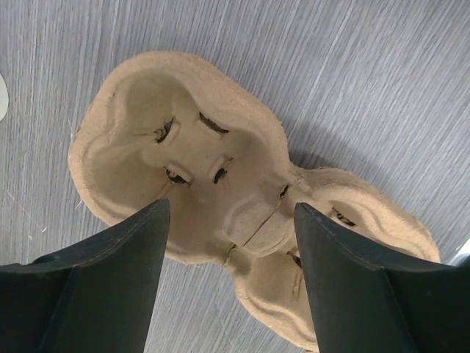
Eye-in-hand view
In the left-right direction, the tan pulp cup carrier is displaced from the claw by 3.8 centimetres to the left.
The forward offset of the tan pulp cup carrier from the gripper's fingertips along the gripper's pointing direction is 5.6 centimetres.
